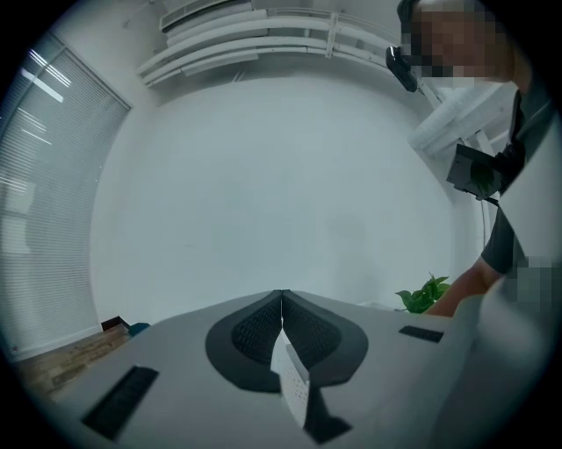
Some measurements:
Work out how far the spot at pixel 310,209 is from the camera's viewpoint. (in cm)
Around 71.4 cm.
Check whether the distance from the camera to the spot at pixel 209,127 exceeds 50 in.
No.
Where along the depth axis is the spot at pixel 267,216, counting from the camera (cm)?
Around 72.3 cm.
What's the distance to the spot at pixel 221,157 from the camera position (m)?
Around 0.783 m.
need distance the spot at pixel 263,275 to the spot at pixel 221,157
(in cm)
Around 79.4 cm.
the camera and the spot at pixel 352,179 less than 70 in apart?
Yes.
